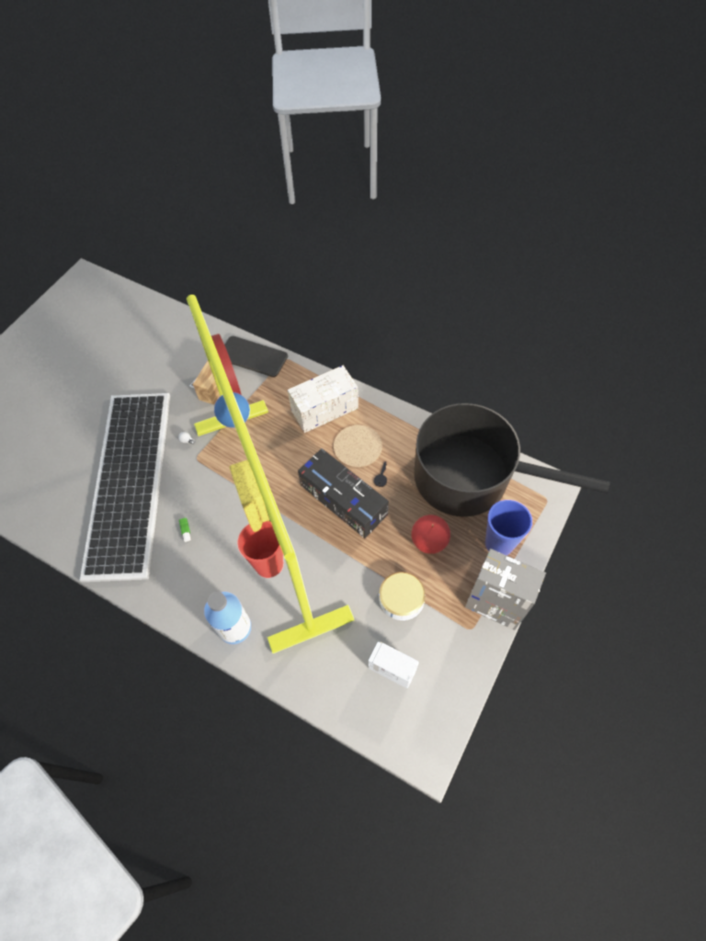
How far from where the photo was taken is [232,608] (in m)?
1.089

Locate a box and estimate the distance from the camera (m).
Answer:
(343, 493), 1.260 m

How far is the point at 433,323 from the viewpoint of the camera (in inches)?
104.31

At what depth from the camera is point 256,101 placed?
3.410 metres

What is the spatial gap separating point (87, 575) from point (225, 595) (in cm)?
33.0

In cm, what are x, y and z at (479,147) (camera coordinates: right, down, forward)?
(62.2, -159.0, 318.8)

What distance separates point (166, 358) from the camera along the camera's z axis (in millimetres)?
1518

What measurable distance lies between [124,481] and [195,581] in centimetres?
27.0

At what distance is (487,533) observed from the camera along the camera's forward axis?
1.216 meters

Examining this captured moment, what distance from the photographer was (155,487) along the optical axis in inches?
52.68

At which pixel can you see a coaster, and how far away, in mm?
[358, 446], 1385 mm

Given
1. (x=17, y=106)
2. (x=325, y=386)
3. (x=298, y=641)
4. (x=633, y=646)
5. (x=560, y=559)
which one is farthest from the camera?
(x=17, y=106)

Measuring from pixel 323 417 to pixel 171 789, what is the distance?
3.940 ft

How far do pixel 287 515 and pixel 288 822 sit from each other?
1006mm

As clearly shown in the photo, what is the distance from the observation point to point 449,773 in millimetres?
1081

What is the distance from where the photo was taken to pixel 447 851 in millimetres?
1753

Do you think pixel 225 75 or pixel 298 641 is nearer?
pixel 298 641

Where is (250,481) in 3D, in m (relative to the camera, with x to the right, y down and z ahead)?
(-0.152, 0.016, 0.962)

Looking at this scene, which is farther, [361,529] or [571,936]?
[571,936]
